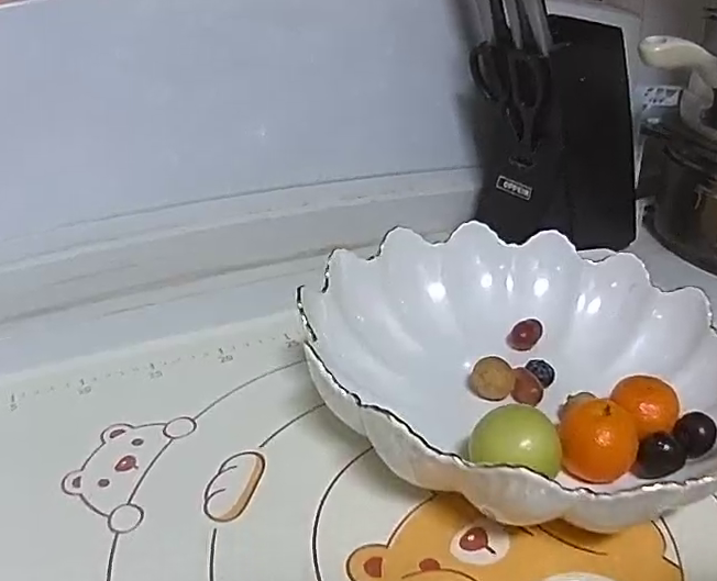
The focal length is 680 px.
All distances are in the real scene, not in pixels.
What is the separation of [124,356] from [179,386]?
0.06 m

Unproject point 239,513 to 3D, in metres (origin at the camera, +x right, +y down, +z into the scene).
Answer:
(-0.060, 0.113, 0.328)

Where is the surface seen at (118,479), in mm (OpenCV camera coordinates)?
(-130, 102, 341)

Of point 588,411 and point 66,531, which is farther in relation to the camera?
point 588,411

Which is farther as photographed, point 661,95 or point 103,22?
point 661,95

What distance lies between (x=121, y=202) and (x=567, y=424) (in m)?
0.38

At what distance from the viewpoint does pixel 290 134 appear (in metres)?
0.58

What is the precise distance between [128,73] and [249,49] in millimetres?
101

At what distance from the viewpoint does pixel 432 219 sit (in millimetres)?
675

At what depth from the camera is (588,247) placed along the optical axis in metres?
0.65

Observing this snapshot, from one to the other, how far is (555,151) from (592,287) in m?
0.15

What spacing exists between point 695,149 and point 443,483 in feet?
1.78

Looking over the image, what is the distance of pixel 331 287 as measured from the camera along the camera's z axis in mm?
429

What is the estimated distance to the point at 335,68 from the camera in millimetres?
572

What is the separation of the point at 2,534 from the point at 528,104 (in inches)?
20.25

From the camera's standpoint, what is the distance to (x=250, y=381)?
0.43 meters

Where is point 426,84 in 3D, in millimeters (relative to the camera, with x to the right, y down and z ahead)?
(68, -198, 625)

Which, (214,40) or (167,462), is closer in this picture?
(167,462)

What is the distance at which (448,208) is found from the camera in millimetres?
680

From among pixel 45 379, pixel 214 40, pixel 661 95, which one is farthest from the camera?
pixel 661 95

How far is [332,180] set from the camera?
617 millimetres

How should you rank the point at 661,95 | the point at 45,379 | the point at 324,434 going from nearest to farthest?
the point at 324,434 < the point at 45,379 < the point at 661,95

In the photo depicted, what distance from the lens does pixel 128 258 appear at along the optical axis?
52.9 cm
